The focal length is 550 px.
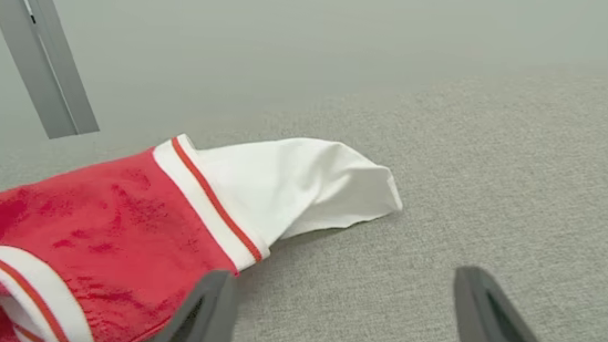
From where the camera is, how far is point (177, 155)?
0.905 ft

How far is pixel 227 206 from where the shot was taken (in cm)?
24.9

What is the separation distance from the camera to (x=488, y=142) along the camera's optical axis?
369 mm

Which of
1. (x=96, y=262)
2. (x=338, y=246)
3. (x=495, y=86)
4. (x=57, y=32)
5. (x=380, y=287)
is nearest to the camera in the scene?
(x=96, y=262)

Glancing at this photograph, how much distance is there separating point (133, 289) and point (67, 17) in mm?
605

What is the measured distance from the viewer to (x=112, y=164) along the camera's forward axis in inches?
10.47

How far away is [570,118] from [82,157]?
1.179 ft

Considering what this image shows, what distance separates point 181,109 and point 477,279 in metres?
0.731

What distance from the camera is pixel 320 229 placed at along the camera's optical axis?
0.290 m

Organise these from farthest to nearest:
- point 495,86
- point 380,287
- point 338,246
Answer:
point 495,86, point 338,246, point 380,287

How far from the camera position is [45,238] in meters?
0.239

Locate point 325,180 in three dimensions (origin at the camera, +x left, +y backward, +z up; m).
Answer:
(-0.011, -0.277, -0.006)

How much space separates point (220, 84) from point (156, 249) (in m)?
0.574

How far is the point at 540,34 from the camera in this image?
80.4 centimetres

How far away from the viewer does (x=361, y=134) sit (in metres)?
0.400

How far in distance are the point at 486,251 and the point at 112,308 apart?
6.97 inches

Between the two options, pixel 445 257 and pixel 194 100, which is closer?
pixel 445 257

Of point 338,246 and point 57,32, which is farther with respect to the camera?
point 57,32

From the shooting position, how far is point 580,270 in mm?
251

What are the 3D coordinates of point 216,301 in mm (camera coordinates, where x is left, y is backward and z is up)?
(16, -96, -23)

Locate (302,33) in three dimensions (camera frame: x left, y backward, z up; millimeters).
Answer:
(1, -767, 183)

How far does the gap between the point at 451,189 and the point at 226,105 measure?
20.68 inches

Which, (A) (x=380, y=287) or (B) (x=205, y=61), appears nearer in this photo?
(A) (x=380, y=287)
